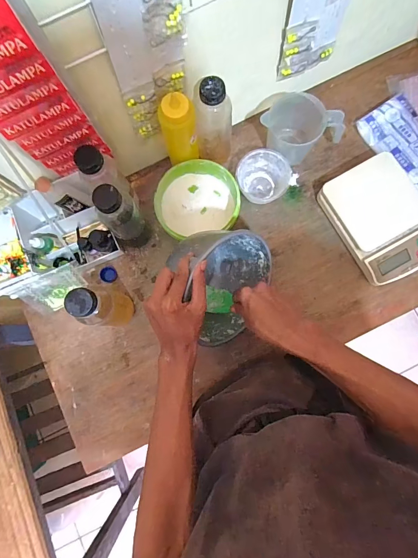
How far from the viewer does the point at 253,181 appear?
0.661 meters

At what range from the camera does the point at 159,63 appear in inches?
18.08

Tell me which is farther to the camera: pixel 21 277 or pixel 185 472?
pixel 21 277

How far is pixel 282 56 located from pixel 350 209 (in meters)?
0.285

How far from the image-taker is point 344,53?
621 mm

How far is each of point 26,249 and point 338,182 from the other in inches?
22.51

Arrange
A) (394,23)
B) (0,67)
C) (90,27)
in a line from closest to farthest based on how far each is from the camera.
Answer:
1. (0,67)
2. (90,27)
3. (394,23)

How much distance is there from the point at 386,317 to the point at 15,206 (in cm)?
70.8

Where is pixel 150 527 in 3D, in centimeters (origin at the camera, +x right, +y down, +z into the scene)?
(-6.3, 26.7, 35.0)

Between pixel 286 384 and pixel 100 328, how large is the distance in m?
0.362

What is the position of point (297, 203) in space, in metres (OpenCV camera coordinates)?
(0.177, -0.152, 0.655)

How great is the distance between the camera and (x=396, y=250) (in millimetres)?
599

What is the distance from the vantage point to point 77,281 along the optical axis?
597mm

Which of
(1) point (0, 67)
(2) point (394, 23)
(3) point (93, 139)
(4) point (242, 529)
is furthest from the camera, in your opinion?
(2) point (394, 23)

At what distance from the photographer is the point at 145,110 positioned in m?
0.522

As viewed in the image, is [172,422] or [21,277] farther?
[21,277]

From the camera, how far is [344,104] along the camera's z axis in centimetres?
67.7

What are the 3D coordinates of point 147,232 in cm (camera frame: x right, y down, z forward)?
(-12.2, -9.3, 65.4)

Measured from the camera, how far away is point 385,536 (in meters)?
0.215

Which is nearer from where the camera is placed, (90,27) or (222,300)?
(90,27)

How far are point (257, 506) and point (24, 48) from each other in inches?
19.33

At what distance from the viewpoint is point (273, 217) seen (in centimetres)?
65.2

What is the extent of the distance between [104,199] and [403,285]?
55.4 cm
